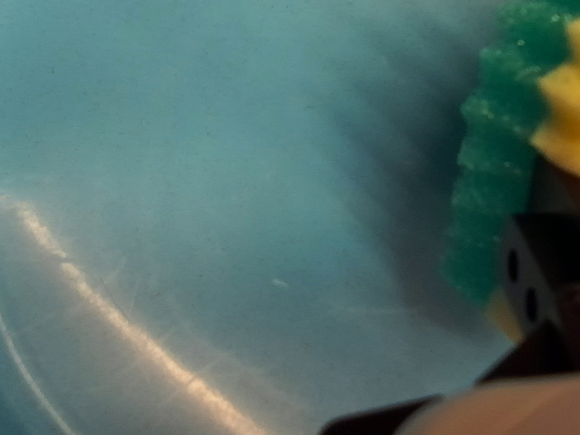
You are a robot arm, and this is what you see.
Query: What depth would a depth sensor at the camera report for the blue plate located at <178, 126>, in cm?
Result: 21.7 cm
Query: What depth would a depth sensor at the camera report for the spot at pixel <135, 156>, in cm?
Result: 21.8 cm
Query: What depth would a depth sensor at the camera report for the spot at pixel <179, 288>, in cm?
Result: 22.3 cm
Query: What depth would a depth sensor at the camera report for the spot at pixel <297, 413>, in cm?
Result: 22.7 cm
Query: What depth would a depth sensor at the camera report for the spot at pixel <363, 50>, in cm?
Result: 21.3 cm
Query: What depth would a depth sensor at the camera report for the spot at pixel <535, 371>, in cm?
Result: 10.6 cm
